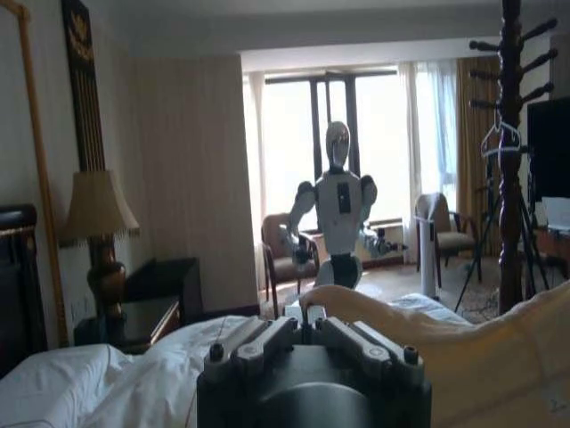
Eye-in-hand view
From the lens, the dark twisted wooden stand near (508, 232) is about 1.31 meters away.
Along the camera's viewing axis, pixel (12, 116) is 1.46 meters out.
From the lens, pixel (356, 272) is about 1.88 meters away.
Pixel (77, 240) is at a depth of 1.72 meters.
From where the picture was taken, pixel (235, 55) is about 3.30 meters away.
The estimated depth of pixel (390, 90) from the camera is 4.75 meters.
